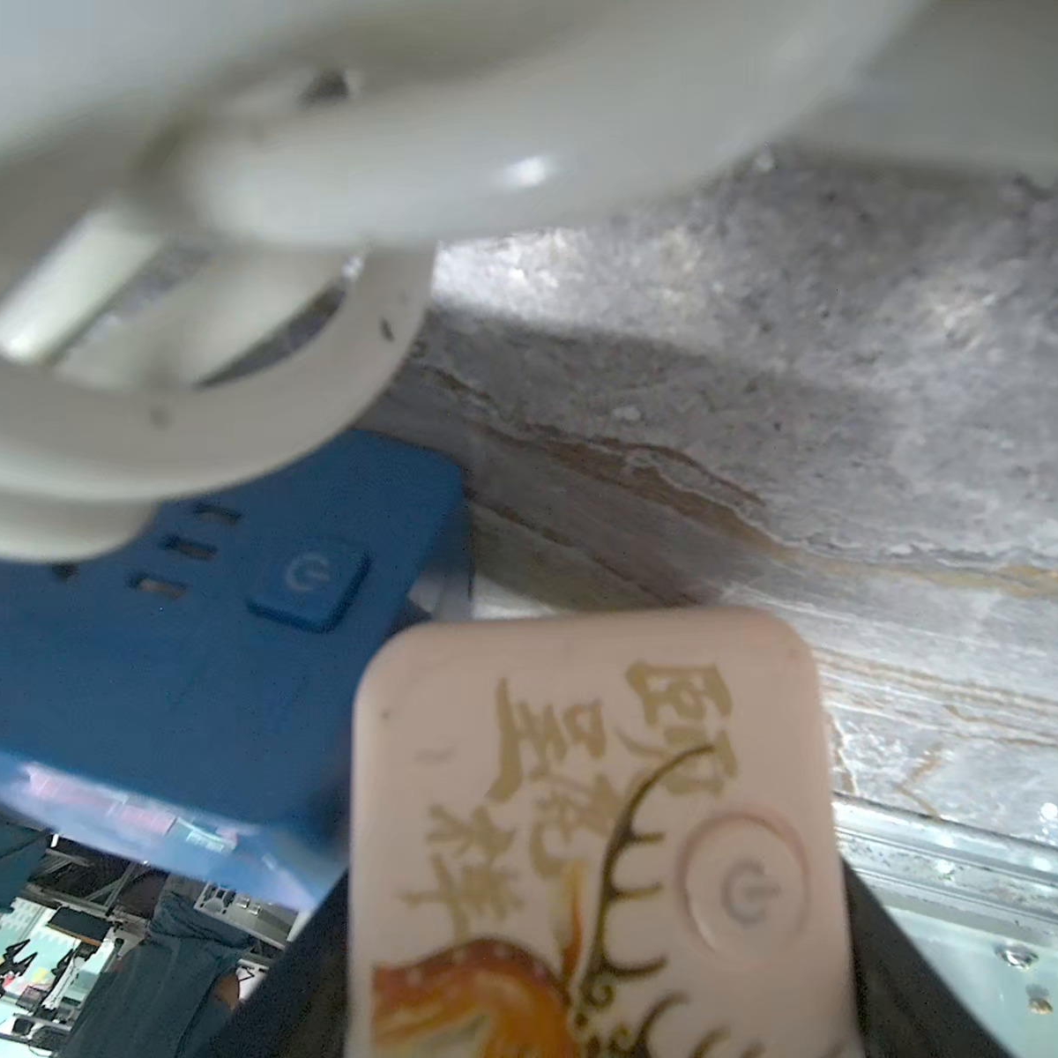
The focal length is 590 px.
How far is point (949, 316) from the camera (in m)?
0.070
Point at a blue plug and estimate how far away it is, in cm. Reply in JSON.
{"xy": [150, 659], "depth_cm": 7.5}
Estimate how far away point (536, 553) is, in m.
0.117
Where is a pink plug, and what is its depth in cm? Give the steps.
Position in the image: (591, 823)
Edges: (352, 833), (835, 833)
Apparent span = 835 − 352 = 483 px
Real span ≈ 5.4 cm
Distance from the camera = focal length × real span / apparent span = 590 × 5.4 / 483 = 6.6 cm
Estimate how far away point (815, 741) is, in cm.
6.9
